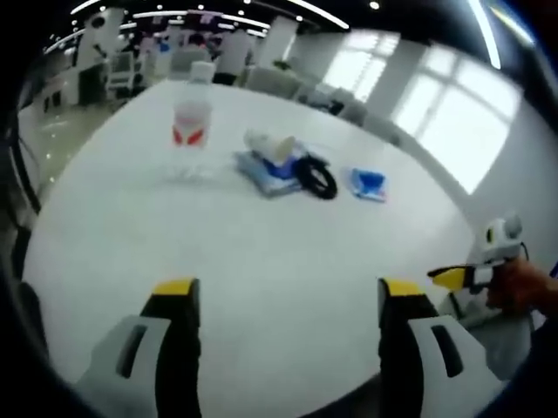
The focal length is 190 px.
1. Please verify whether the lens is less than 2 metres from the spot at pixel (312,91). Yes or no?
no
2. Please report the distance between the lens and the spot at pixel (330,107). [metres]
2.382 metres
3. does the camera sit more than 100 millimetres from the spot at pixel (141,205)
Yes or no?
yes
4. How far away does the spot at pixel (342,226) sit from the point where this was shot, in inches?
12.9 inches
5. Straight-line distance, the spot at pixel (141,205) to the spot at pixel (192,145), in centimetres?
10.9 centimetres
